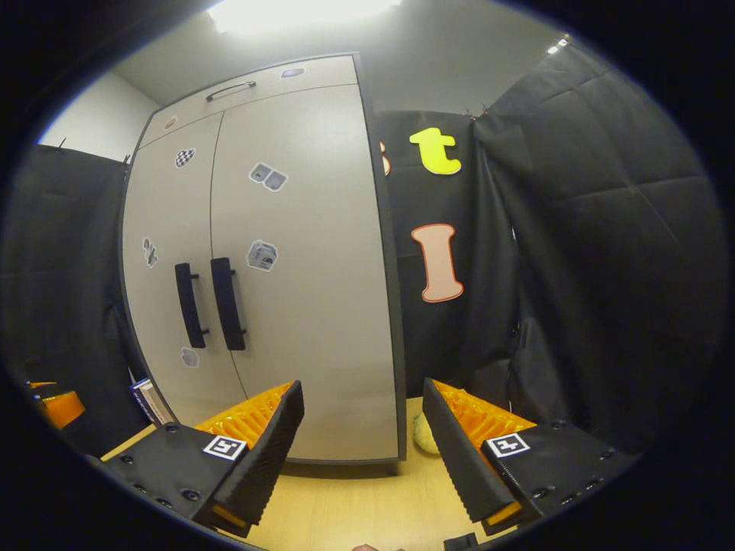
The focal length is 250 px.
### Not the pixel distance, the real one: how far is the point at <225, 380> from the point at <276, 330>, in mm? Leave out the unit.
167

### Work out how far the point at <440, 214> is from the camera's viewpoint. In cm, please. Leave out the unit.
90.9

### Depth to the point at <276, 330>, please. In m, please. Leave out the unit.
0.340

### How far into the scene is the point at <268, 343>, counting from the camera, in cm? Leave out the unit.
34.2

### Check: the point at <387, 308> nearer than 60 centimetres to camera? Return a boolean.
true

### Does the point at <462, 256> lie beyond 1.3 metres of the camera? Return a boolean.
false

